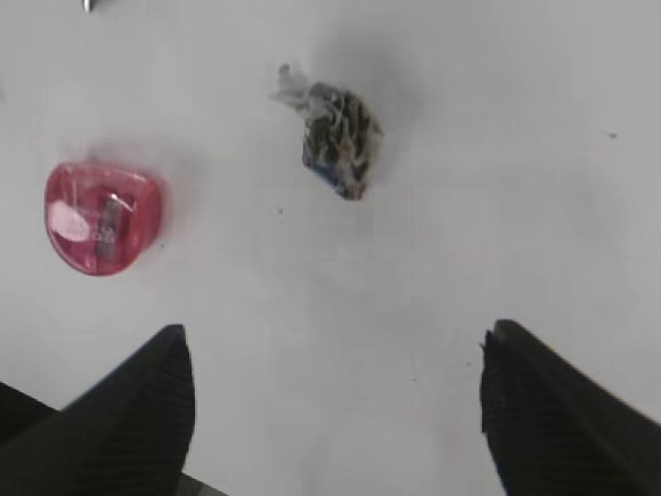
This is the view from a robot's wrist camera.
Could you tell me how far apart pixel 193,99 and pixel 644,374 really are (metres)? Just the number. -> 0.199
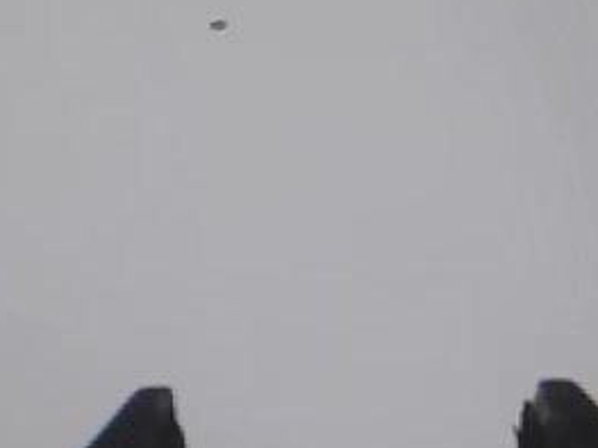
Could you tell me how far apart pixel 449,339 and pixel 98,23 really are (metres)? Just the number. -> 0.208
